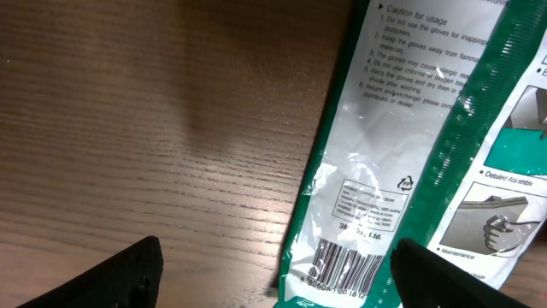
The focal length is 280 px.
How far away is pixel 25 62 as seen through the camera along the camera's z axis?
12.6cm

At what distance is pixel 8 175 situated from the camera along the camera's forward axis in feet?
0.472

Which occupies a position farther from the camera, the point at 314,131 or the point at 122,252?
the point at 314,131

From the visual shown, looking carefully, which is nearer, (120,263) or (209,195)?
(120,263)

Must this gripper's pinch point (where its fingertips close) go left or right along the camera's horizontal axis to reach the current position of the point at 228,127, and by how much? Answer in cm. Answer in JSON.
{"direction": "left", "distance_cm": 2.2}

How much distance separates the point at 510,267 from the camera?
15.3 centimetres

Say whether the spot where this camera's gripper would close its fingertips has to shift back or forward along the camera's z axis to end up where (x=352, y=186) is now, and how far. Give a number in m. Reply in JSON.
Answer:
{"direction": "forward", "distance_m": 0.043}

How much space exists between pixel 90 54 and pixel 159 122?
4.2cm

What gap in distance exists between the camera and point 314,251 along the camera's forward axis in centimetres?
15.2

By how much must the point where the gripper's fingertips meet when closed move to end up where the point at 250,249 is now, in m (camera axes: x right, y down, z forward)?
(-0.014, 0.022, 0.069)

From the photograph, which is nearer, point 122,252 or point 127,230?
point 122,252

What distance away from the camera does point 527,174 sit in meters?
0.132

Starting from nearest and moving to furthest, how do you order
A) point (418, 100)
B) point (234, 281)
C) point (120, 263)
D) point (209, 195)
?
point (120, 263)
point (418, 100)
point (209, 195)
point (234, 281)

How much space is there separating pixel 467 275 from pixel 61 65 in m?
0.172

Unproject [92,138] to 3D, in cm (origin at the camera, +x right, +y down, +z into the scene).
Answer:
(-9.2, -0.8, 13.9)

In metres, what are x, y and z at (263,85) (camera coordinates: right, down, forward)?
(-0.006, -0.033, 0.132)

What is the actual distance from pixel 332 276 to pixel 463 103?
0.110 m

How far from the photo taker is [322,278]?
15.5 centimetres

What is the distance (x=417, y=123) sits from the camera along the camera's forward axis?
12.6cm

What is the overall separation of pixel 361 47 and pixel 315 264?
0.114 meters

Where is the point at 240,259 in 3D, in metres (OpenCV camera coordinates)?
(-0.021, 0.063, 0.167)

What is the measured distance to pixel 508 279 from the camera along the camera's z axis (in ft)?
0.587

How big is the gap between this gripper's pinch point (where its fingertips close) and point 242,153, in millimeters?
61

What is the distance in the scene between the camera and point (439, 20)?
4.43 inches

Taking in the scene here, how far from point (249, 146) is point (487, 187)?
4.67 inches

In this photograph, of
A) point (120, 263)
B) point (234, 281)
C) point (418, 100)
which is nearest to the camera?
point (120, 263)

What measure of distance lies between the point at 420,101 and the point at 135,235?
0.542ft
